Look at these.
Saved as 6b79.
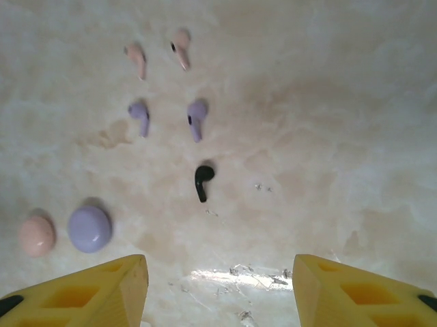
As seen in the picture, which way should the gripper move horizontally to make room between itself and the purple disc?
right
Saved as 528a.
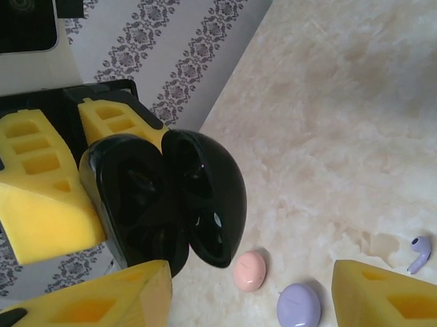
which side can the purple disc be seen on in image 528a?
right
